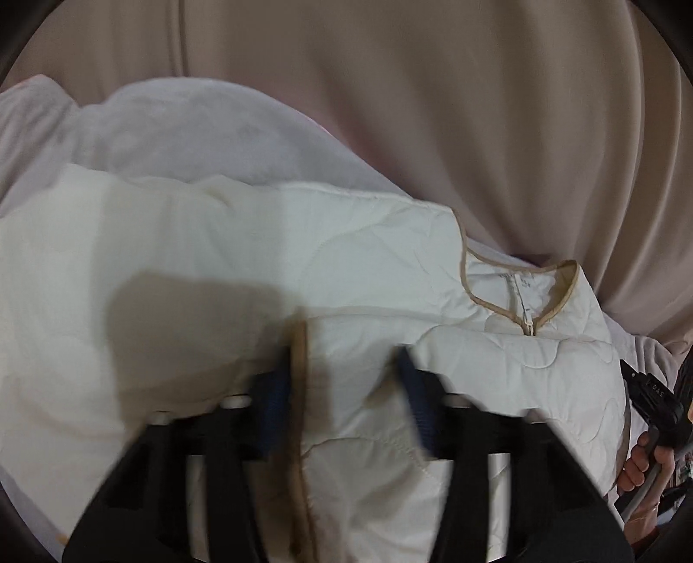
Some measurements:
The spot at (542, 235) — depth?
Approximately 20.5 centimeters
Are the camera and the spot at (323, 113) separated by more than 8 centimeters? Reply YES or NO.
YES
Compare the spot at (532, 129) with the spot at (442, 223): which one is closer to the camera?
The spot at (532, 129)
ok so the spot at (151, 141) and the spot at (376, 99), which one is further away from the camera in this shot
The spot at (376, 99)
